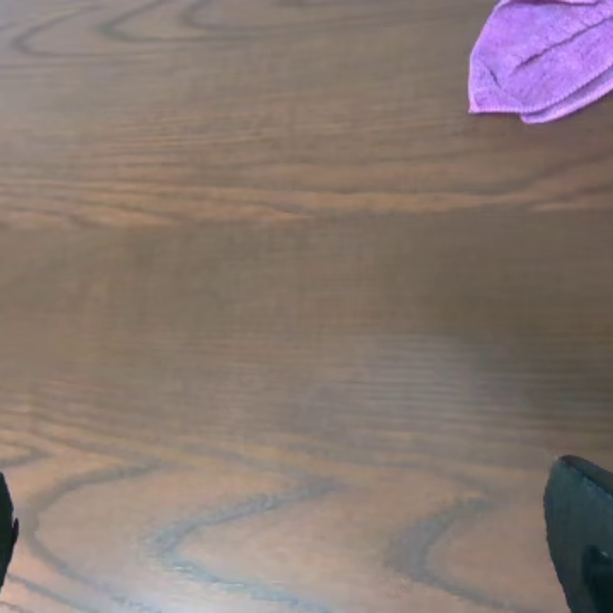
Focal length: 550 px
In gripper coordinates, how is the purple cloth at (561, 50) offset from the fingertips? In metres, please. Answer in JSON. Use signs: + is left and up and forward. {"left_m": -0.191, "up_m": 0.074, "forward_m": 0.324}
